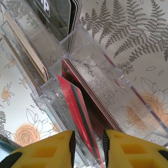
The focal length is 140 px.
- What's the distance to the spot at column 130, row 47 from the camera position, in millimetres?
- 188 mm or so.
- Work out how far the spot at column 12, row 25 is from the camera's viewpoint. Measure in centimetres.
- About 15 cm from the camera.
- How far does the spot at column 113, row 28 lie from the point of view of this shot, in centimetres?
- Somewhere near 20 cm.
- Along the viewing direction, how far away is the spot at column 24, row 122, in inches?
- 8 in or so.
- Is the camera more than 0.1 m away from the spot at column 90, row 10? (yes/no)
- yes
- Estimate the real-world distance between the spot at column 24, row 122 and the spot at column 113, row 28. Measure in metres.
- About 0.19 m apart.
